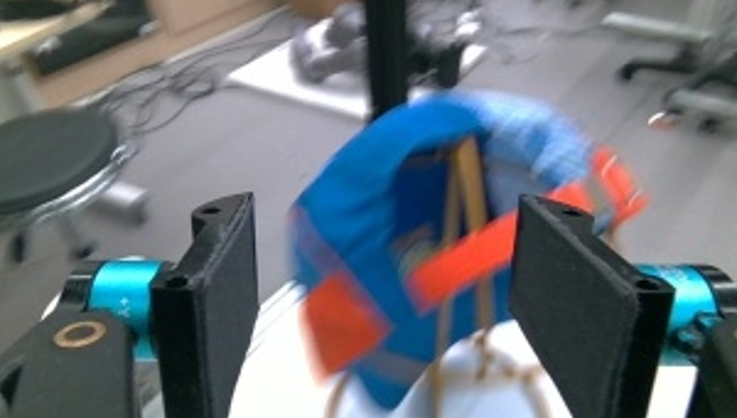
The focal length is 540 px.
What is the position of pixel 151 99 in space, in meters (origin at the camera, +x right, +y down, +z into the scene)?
(-0.923, -0.464, 2.204)

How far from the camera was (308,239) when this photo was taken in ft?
0.738

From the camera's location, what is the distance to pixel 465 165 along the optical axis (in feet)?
0.808

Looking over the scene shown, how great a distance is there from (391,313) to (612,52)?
2.363 metres

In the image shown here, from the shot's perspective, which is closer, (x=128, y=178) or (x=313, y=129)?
(x=128, y=178)

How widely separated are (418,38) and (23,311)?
5.221 ft

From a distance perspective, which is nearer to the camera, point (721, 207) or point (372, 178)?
point (372, 178)

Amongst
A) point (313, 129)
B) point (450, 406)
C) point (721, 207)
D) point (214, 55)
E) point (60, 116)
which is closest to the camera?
point (450, 406)

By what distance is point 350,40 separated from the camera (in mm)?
2077

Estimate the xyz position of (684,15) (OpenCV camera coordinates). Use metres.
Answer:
(1.412, -0.866, 2.477)

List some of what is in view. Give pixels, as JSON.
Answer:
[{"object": "blurred cap", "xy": [391, 200]}]

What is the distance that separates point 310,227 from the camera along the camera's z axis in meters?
0.224

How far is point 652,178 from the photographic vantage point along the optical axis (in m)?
1.599

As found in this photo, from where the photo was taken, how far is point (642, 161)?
1.672 m

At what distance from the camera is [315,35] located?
2335 mm

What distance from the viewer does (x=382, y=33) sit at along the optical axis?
1.160 m

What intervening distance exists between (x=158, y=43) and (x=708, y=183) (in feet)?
7.433

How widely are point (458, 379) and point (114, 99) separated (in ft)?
7.345
